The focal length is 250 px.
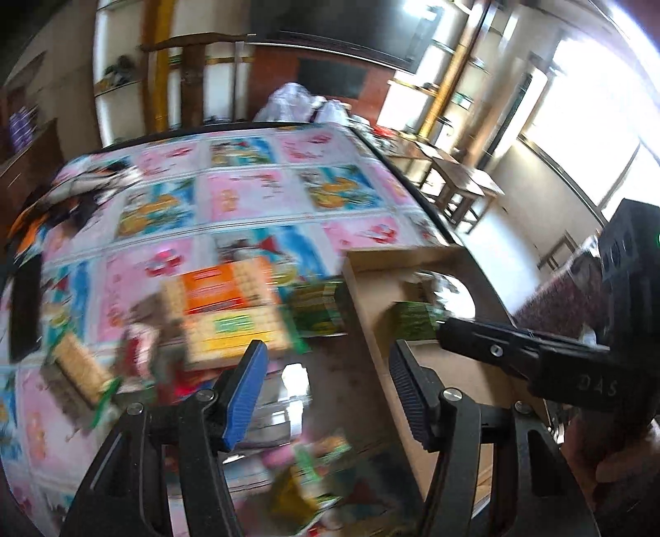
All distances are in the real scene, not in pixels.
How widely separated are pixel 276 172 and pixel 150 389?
1.223 feet

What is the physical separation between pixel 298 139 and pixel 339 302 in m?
0.398

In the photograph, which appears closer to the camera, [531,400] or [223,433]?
[223,433]

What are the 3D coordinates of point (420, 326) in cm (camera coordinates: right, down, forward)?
(9.4, 5.0, 24.7)

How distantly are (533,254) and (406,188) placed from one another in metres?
2.586

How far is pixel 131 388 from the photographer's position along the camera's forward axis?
0.525 feet

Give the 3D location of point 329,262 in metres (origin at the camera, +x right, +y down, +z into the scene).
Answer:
(0.001, -0.019, 0.312)

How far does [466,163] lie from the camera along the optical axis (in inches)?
91.73

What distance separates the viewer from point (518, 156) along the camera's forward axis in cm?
204.6

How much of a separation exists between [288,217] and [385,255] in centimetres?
14.4

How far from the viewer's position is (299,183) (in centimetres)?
39.8

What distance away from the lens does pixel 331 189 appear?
40.5cm

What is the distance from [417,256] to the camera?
318 millimetres

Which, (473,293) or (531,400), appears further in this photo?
(473,293)

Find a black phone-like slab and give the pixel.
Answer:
(25, 309)

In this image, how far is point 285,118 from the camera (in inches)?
44.38

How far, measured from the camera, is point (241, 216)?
323mm

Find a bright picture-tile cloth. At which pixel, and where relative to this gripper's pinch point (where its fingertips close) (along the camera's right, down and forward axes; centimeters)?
(248, 194), offset (-12.1, -16.0, 22.3)

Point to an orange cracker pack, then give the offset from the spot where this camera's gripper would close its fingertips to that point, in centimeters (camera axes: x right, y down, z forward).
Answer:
(223,284), offset (-10.3, -2.8, 10.4)

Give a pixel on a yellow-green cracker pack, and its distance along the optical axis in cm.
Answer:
(235,330), 20.1 cm

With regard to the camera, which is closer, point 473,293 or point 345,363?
point 345,363
